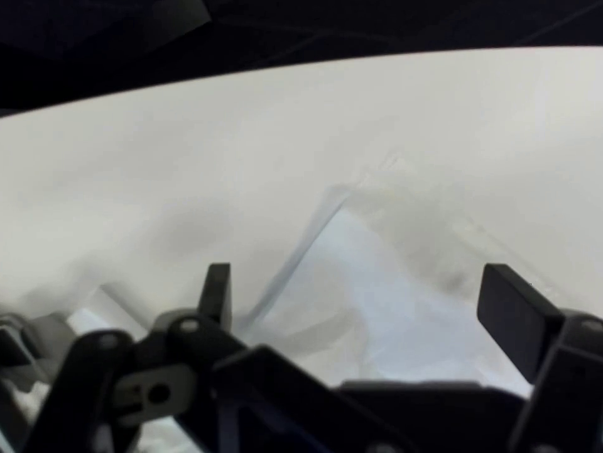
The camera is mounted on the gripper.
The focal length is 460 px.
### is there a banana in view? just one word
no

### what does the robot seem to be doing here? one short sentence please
it seems to be reaching for a thin, pale sheet or bag lying on a surface.

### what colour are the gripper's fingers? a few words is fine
they're black

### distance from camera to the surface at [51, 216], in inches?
6.3 inches

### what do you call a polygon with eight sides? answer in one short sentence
a polygon with eight sides is called an octagon.

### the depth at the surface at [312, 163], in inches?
6.8 inches

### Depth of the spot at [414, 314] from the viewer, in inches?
7.6 inches

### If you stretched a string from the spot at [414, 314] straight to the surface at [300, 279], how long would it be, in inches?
2.0 inches

